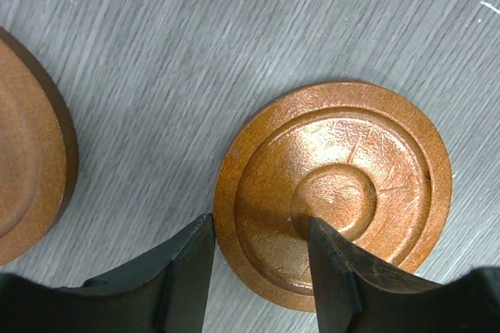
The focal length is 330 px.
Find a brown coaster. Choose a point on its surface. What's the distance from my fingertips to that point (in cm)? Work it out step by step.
Where the fingertips would meet: pixel (260, 222), depth ≈ 14.9 cm
Brown coaster: pixel (337, 154), depth ≈ 14.0 cm
Ahead = object depth - fingertip depth = 14.0 - 14.9 = -0.9 cm
Right of the fingertips ≈ 3.3 cm
Down from the fingertips ≈ -3.0 cm
Distance = √(ahead² + right² + down²) = √((-0.9)² + 3.3² + (-3.0)²) = 4.5 cm
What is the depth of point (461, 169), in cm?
15.8
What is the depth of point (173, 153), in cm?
14.0
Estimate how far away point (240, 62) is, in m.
0.132
